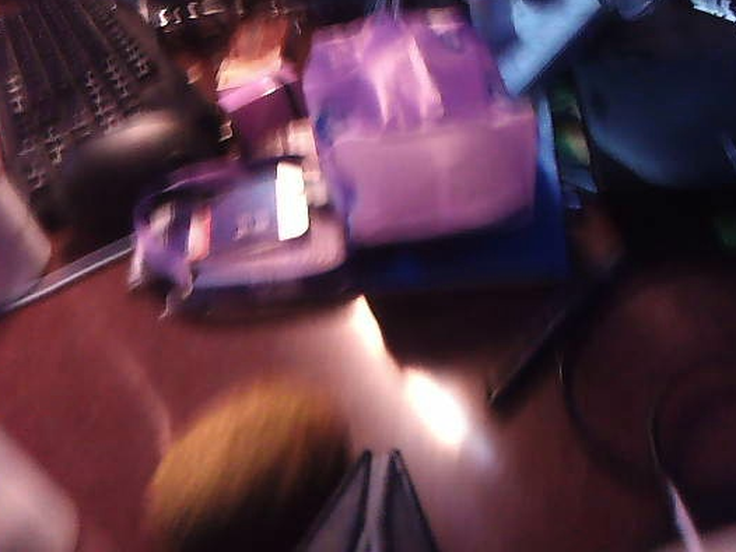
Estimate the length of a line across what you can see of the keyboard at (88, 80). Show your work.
Real size ≈ 14.7 cm
Edges: (1, 139), (154, 36)
Size in the image = sqrt((154 - 1)^2 + (139 - 36)^2) = 184 px
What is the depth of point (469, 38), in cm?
38.1
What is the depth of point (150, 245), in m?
0.383
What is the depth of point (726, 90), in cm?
38.3
